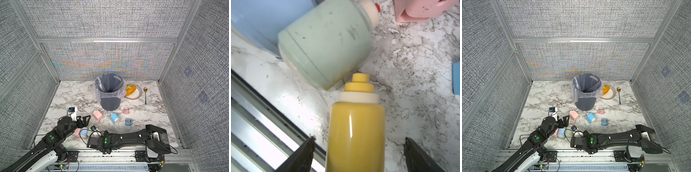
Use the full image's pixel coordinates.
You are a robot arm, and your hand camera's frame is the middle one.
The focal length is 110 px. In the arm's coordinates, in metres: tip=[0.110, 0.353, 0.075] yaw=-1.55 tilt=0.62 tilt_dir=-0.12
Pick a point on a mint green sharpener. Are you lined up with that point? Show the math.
Mint green sharpener: at (325, 43)
Going straight down, the gripper lands at: (360, 146)
Error right in the image ≈ -0.028 m
Error up in the image ≈ 0.072 m
Image right, in the arm's axes = (cos(yaw), sin(yaw)) = (cos(-1.55), sin(-1.55)) = (0.021, -1.000)
Image up, in the arm's axes = (-sin(yaw), cos(yaw)) = (1.000, 0.021)
Move = error right * image right + error up * image up = -0.028 * (0.021, -1.000) + 0.072 * (1.000, 0.021) = (0.071, 0.030) m
New position = tip + move = (0.110, 0.353) + (0.071, 0.030) = (0.181, 0.383) m
Length of the move = sqrt(0.071^2 + 0.030^2) = 0.077 m
Lined up (within 0.02 m)? 0.077 >= 0.02, so no
